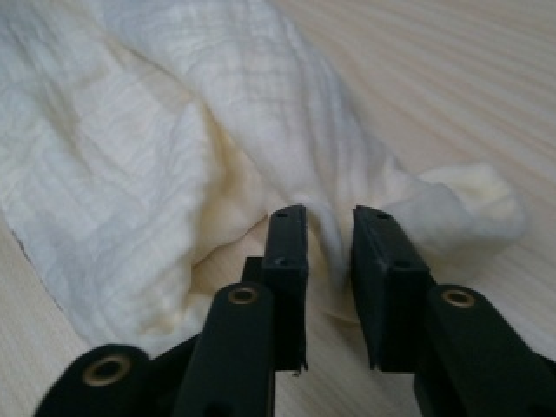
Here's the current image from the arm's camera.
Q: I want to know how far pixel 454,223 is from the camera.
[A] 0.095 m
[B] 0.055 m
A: A
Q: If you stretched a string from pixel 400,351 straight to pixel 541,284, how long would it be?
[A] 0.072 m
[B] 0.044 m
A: A
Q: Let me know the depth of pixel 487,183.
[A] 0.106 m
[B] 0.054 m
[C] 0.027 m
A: A
